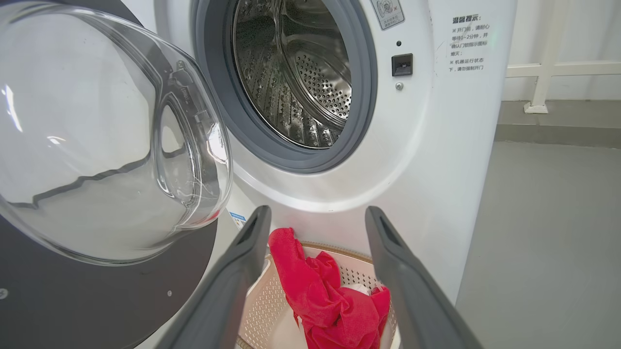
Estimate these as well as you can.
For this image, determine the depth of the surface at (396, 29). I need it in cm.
I'd say 24.9 centimeters.
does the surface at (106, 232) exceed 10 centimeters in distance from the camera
Yes
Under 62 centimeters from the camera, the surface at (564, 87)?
No
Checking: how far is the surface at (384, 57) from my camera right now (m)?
0.271 meters.
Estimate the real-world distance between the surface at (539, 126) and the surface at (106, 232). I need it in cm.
Around 119.0 centimeters, point to point.
